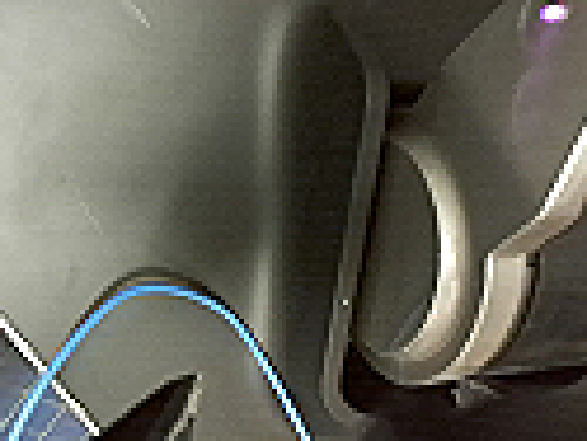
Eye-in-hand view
How far away does the surface at 406,157 sit from the point where this was shot? Answer in centimetres.
17.7cm

Estimate the true distance between the surface at 471,68 and the surface at 443,25. Answer in centimetres.
12.8cm

How far off is the surface at 443,25 from whoever took this picture? Answer in centimetres.
26.8cm

